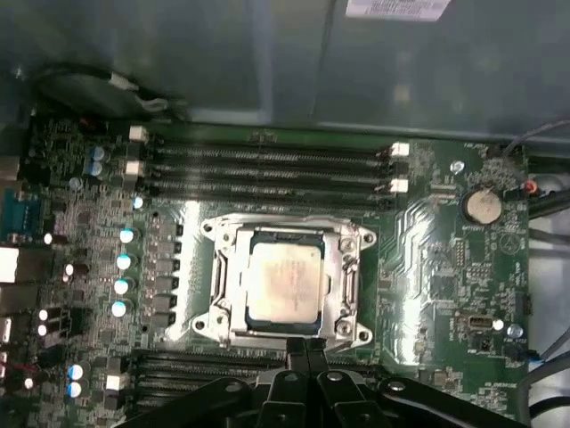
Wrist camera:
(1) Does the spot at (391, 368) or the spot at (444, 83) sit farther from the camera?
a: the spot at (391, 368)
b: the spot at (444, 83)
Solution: a: the spot at (391, 368)
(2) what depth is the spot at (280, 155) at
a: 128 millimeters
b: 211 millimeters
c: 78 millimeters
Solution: b: 211 millimeters
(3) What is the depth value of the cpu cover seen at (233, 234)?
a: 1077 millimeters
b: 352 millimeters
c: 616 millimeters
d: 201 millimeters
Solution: d: 201 millimeters
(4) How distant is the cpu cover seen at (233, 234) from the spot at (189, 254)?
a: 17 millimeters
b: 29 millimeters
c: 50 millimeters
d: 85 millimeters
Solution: b: 29 millimeters
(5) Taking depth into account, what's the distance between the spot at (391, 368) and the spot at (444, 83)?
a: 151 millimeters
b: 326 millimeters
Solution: a: 151 millimeters
